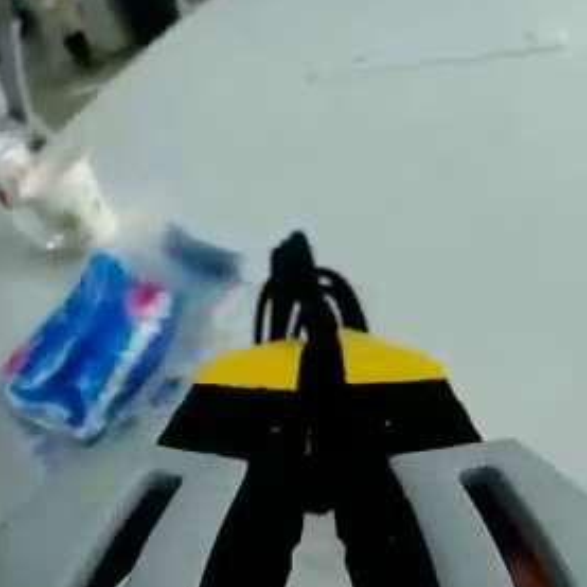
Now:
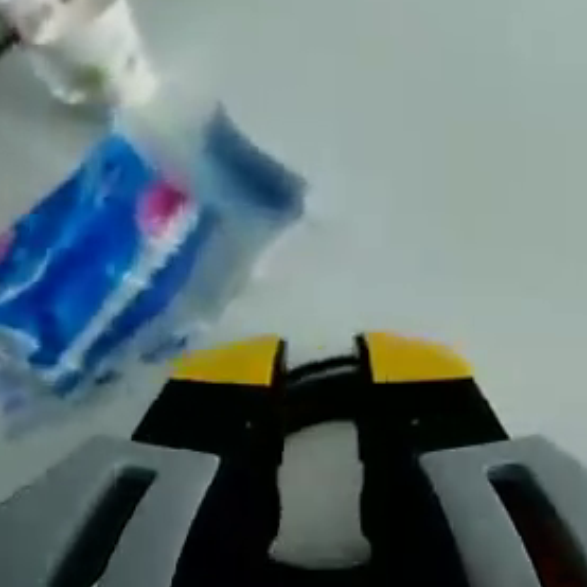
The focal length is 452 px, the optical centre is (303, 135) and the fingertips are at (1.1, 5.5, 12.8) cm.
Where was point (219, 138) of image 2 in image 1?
[175, 244]
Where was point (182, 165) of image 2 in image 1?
[153, 267]
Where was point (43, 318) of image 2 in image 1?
[69, 391]
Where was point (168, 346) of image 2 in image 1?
[169, 388]
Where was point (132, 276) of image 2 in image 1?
[131, 349]
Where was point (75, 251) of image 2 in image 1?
[85, 339]
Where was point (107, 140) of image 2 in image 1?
[95, 257]
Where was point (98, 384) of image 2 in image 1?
[122, 427]
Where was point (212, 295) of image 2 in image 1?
[195, 348]
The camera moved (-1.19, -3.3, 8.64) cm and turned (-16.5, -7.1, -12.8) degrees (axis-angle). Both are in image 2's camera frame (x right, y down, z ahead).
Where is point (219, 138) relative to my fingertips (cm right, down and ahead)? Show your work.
Same point in image 1: (175, 244)
Lens distortion: too large to triangulate
Estimated depth ~ 24.3 cm
Right of the camera = (x - centre x) * depth / focal length = (219 - 303) * 24.3 / 452 = -4.5 cm
Down from the camera = (y - centre y) * depth / focal length = (138 - 135) * 24.3 / 452 = 0.2 cm
Offset = (right, down, depth) - fingertips = (-4.5, 0.2, 24.3) - (1.1, 5.5, 12.8) = (-5.6, -5.3, 11.5) cm
Between the fingers? no
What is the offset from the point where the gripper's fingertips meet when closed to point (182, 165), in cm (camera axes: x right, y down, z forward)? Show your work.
Same point in image 1: (153, 267)
Lens distortion: too large to triangulate
Estimated depth ~ 24.8 cm
Right of the camera ~ -6.8 cm
Down from the camera ~ 1.7 cm
Offset = (right, down, depth) - fingertips = (-6.8, 1.7, 24.8) - (1.1, 5.5, 12.8) = (-7.9, -3.8, 12.0) cm
Between the fingers? no
